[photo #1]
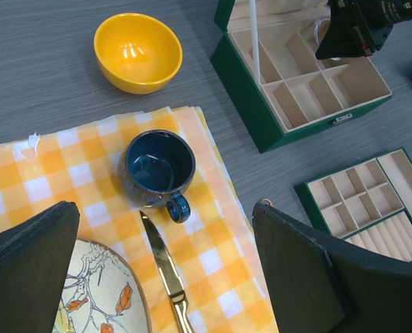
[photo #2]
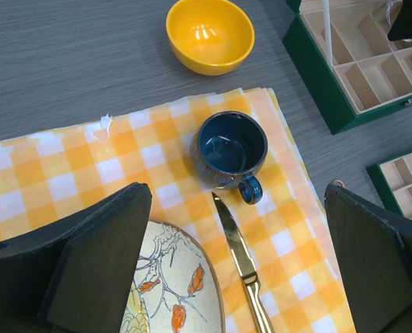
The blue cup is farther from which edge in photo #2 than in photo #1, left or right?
left
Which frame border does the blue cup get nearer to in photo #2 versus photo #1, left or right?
right
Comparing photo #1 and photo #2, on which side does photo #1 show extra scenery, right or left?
right
